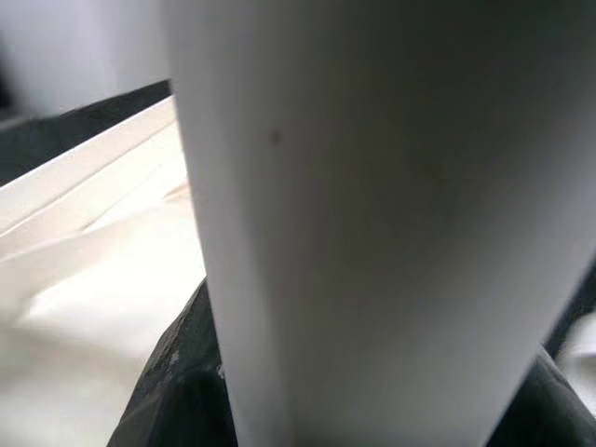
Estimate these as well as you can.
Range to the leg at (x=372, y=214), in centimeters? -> 5 centimeters
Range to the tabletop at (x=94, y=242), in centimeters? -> 24 centimeters
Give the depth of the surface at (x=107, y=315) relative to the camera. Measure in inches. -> 8 inches
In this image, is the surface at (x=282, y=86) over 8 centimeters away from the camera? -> No
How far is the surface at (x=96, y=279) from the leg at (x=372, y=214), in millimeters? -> 216 millimeters
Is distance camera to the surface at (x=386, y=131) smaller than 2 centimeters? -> No
